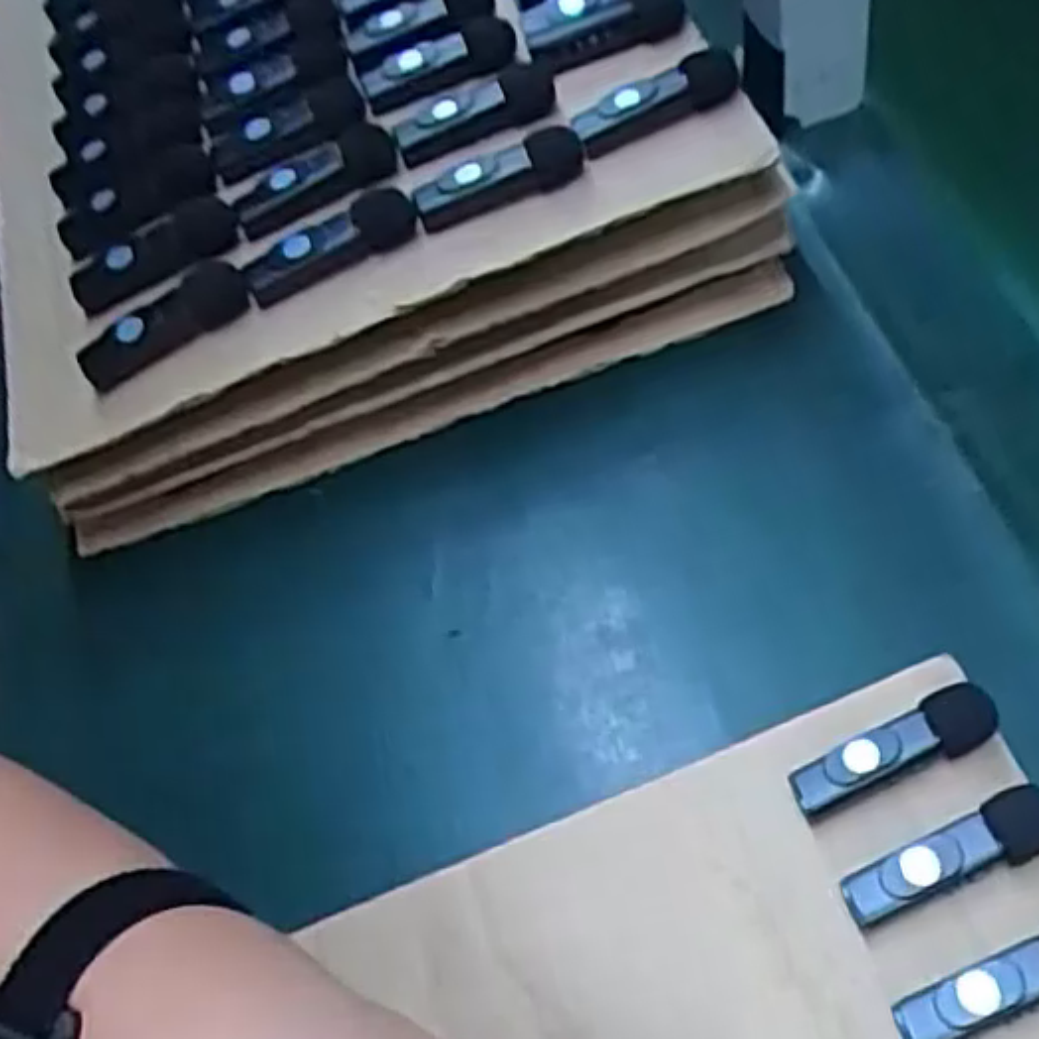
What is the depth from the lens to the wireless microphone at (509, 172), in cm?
42.4
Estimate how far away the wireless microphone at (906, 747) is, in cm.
34.6
